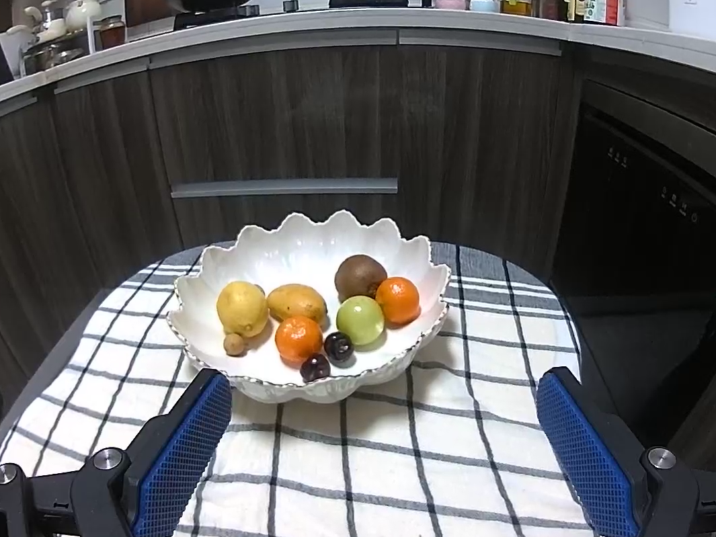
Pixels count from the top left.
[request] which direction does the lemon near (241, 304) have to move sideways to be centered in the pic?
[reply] Right
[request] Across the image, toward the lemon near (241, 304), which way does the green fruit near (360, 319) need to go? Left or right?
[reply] Left
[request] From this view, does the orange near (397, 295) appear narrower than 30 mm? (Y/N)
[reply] N
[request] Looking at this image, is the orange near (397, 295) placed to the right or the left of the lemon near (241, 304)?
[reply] Right
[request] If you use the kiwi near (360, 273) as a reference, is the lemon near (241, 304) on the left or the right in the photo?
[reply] Left
